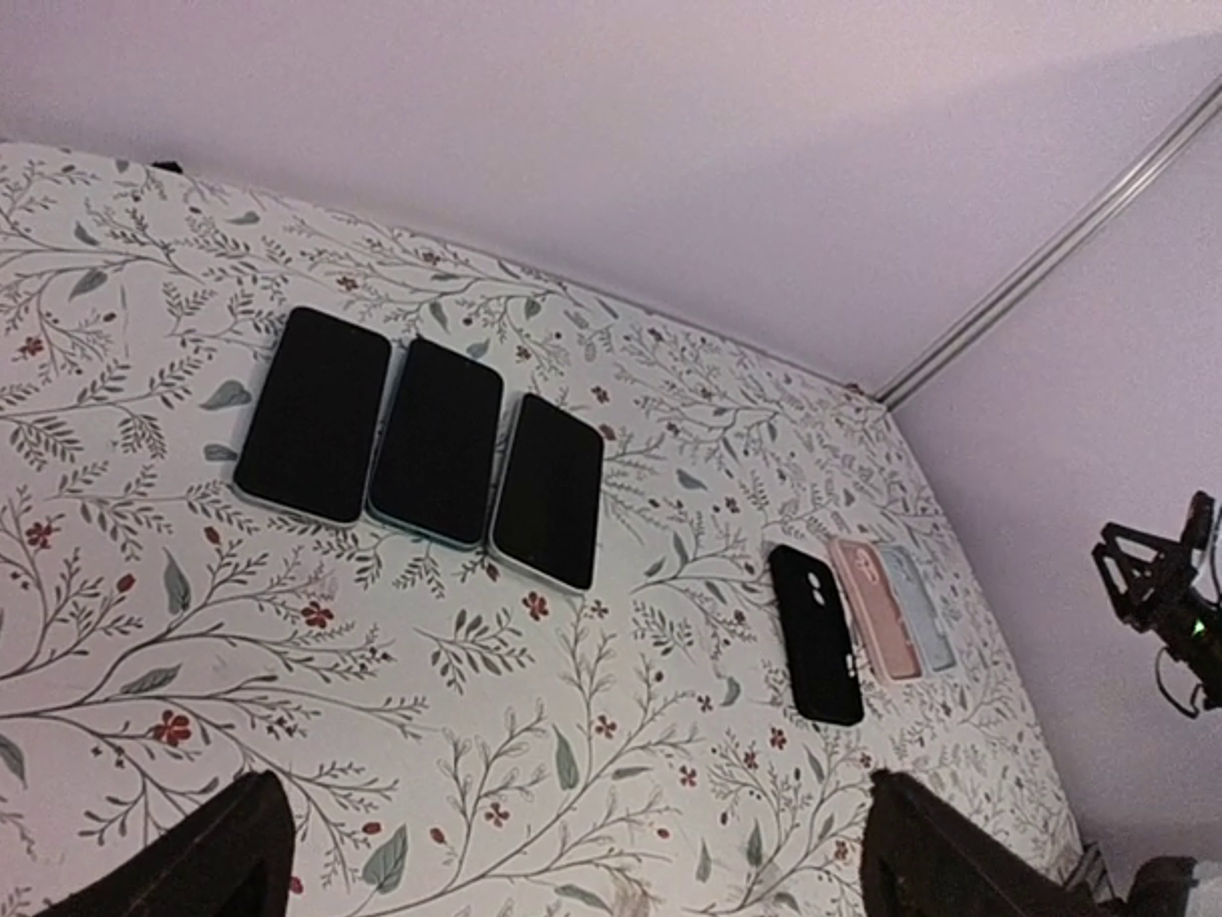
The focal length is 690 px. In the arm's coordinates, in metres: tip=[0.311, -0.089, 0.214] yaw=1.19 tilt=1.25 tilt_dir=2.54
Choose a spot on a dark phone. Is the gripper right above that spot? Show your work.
Dark phone: pixel (308, 447)
Spot straight below the gripper: (286, 895)
Gap right in the image ≈ -0.039 m (measured parallel to the ground, though from here the point appears right of the landing spot)
Gap up in the image ≈ 0.219 m
Image right, in the arm's axes = (cos(yaw), sin(yaw)) = (cos(1.19), sin(1.19)) = (0.372, 0.928)
Image up, in the arm's axes = (-sin(yaw), cos(yaw)) = (-0.928, 0.372)
Move = gap right × image right + gap up × image up = -0.039 × (0.372, 0.928) + 0.219 × (-0.928, 0.372) = (-0.218, 0.045) m
Goal = tip + move = (0.311, -0.089) + (-0.218, 0.045) = (0.093, -0.044) m
Distance to move = √((-0.218)² + 0.045²) = 0.223 m
Lined up (within 0.02 m)? 0.223 ≥ 0.02, so no
